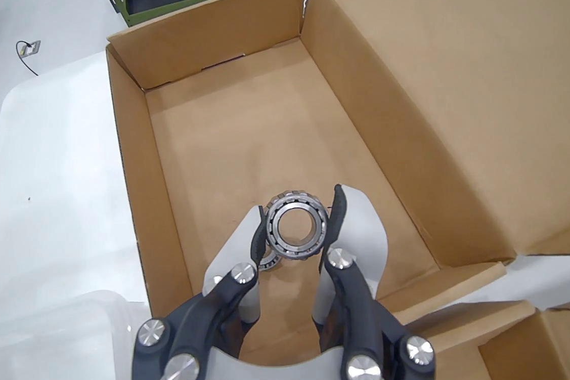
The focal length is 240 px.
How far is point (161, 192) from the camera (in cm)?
21.8
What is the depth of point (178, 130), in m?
0.256
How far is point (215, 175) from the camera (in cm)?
23.5
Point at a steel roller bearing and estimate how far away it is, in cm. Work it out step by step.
Pixel: (288, 200)
Edges: (296, 191), (296, 259)
Size in the image = 259 - 191 = 68 px
True size ~ 3.6 cm
Depth = focal length * true size / size in the image = 240 * 3.6 / 68 = 12.7 cm
